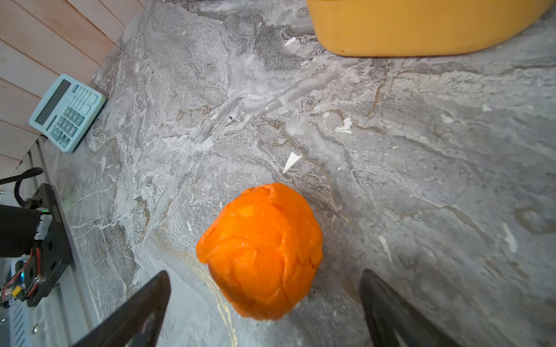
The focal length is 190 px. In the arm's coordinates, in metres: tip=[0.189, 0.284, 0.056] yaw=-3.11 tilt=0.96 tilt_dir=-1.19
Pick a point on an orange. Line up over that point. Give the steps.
Orange: at (261, 252)
Where the gripper would land: (268, 281)
Offset right in the picture ~ 0.005 m (measured parallel to the ground, though from here the point appears left of the landing spot)
Offset up in the picture ~ 0.012 m
Picture right, in the arm's axes = (cos(yaw), sin(yaw)) = (cos(-3.11), sin(-3.11)) = (-1.000, -0.032)
Picture up, in the arm's axes = (-sin(yaw), cos(yaw)) = (0.032, -1.000)
Move = offset right * picture right + offset up * picture up = 0.005 * (-1.000, -0.032) + 0.012 * (0.032, -1.000) = (-0.005, -0.012) m
New position = tip + move = (0.189, 0.284) + (-0.005, -0.012) = (0.184, 0.272) m
Distance to move = sqrt((-0.005)**2 + (-0.012)**2) = 0.013 m
Lined up to begin with (within 0.02 m)? 0.013 < 0.02, so yes
